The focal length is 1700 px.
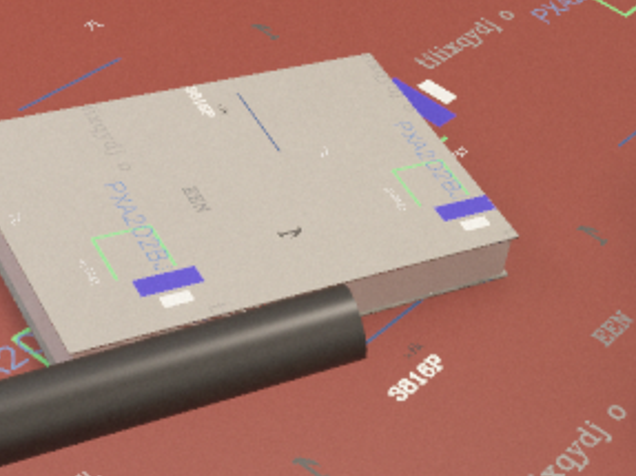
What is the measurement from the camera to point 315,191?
25.67 inches

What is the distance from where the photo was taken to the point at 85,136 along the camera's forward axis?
0.66 meters

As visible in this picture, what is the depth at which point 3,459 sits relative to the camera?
0.44 meters

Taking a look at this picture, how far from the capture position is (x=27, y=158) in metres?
0.65

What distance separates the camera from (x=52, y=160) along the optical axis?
0.65 meters

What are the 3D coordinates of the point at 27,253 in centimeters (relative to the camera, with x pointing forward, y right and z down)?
(60.7, -9.9, 0.5)

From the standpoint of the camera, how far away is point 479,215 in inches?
25.75

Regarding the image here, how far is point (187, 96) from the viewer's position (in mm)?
685

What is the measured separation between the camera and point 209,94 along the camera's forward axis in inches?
27.08

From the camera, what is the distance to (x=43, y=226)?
61.8 cm
